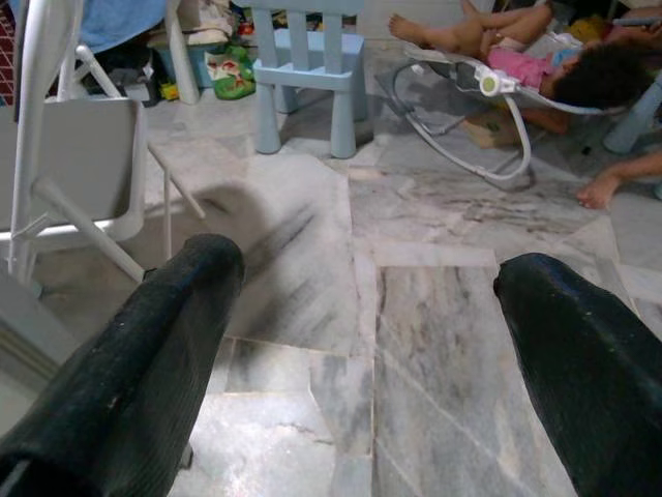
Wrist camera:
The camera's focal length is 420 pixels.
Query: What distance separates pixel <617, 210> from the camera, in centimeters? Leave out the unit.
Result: 114
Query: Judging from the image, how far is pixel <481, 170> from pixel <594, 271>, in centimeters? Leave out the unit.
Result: 41
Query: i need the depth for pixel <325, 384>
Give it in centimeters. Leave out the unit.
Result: 82
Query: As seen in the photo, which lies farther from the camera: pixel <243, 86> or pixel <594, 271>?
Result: pixel <243, 86>
